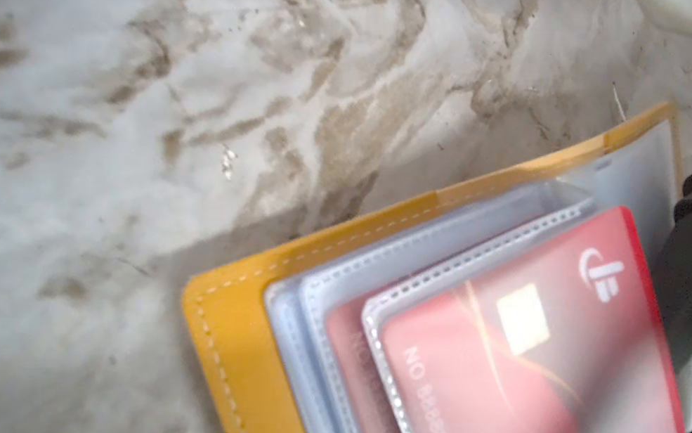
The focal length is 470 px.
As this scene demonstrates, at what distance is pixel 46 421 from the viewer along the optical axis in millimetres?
78

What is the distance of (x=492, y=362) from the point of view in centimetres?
8.4

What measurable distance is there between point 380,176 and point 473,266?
4.1cm

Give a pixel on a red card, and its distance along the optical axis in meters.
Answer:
(525, 392), 0.085 meters

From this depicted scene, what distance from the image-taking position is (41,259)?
0.276ft

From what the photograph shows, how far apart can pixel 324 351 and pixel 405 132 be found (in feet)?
0.207

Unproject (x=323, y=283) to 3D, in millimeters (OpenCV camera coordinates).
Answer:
(-4, 12, 89)

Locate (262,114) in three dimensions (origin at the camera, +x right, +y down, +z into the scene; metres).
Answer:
(-0.019, -0.020, 0.111)

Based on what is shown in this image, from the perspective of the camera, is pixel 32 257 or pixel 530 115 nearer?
pixel 32 257

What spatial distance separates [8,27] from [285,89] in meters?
0.053

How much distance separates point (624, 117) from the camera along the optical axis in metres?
0.174

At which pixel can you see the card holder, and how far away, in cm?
[239,365], 8.7 cm

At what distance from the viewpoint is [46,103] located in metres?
0.092

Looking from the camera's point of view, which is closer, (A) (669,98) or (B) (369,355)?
(B) (369,355)

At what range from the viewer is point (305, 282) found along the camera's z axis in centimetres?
8.8

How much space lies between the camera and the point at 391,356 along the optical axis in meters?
0.081

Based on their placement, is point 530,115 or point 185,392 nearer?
point 185,392

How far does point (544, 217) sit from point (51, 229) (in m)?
0.092

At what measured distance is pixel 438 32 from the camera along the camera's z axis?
0.142 m
